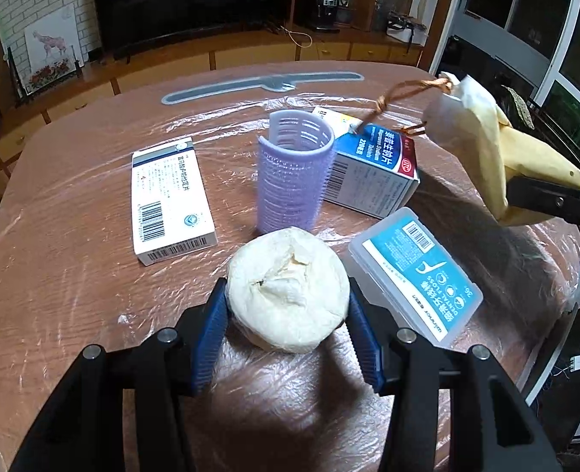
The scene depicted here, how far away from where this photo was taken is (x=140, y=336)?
0.389 feet

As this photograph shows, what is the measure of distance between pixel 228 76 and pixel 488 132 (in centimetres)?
29.1

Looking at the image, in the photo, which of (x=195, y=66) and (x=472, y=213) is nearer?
(x=472, y=213)

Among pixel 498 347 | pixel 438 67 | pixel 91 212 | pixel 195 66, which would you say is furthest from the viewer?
pixel 438 67

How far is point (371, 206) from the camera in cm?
17.1

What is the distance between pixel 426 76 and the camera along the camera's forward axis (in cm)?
38.3

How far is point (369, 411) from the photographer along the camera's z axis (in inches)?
4.33

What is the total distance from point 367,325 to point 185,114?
9.59 inches

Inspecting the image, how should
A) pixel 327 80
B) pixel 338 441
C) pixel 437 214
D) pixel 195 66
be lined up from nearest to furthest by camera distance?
pixel 338 441
pixel 437 214
pixel 327 80
pixel 195 66

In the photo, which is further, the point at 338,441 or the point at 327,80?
the point at 327,80

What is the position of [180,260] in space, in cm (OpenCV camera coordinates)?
(-6.4, 1.5, 14.7)

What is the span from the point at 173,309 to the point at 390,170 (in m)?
0.14

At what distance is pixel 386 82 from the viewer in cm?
32.3

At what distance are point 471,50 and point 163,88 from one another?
3.67m

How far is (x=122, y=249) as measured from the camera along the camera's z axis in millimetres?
145

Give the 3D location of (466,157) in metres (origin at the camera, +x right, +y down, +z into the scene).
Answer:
(0.109, -0.047, 0.133)

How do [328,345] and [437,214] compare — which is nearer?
[328,345]

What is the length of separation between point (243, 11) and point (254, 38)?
0.21 meters

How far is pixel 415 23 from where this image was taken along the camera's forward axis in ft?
5.09

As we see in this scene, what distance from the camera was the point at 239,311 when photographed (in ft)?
0.32

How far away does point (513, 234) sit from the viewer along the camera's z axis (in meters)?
0.19

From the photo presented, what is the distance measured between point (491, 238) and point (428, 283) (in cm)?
11.6

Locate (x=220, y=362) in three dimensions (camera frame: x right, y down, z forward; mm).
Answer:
(-34, 63, 119)
